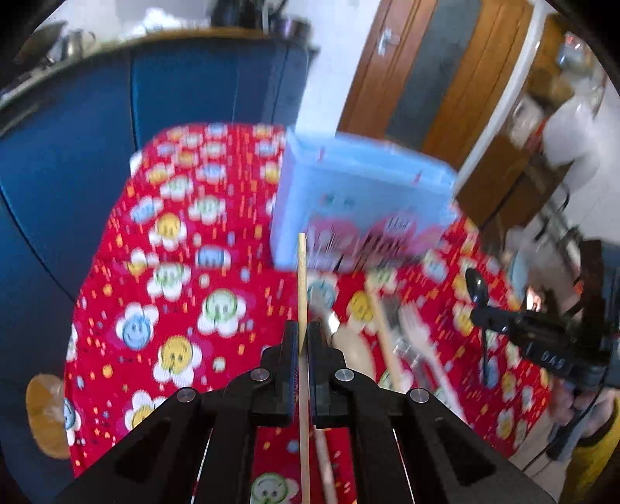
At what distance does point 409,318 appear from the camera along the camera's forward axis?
21.2 cm

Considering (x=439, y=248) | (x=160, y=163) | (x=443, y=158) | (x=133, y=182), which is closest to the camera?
(x=133, y=182)

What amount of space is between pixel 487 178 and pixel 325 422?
1.538 m

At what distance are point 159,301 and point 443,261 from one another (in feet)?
1.079

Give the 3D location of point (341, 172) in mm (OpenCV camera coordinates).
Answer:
(25, -64, 155)

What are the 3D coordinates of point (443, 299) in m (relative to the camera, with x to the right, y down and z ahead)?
(0.160, 0.038, 0.241)

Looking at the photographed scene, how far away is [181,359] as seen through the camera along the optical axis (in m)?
0.152

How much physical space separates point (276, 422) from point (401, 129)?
5.323ft

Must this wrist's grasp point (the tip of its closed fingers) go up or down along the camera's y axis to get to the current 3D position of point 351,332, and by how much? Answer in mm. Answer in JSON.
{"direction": "down", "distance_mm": 20}

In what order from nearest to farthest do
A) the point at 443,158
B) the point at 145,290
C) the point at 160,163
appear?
the point at 145,290, the point at 160,163, the point at 443,158

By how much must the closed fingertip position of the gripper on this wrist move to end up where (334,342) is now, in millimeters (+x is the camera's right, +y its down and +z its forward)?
(24, 25, 49)

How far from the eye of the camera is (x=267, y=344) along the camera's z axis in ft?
0.568

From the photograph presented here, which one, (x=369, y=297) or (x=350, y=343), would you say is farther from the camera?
(x=369, y=297)

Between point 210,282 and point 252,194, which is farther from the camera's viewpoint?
point 252,194

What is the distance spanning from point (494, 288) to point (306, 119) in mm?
1575

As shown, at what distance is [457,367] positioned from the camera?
0.190m

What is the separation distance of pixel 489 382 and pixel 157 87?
86.8 cm

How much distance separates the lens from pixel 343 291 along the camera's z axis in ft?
0.718

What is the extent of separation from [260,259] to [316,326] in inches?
5.53

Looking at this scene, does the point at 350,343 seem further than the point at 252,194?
No

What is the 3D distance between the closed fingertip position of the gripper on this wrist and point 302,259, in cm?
4.4

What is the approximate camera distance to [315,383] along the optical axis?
3.05 inches

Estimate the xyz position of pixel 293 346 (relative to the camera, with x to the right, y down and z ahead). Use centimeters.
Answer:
(-0.5, 3.5, 9.9)

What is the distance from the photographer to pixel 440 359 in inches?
7.58

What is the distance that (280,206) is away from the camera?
203 millimetres

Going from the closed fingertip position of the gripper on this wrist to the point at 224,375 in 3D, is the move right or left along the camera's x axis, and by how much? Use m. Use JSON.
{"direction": "left", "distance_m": 0.057}

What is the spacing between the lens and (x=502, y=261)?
0.461 metres
